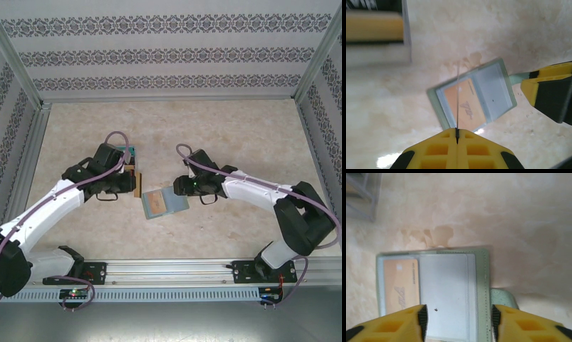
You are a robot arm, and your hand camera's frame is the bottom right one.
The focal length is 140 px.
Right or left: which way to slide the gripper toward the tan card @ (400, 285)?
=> Left.
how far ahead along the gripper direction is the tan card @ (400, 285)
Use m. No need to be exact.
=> Roughly 0.07 metres.
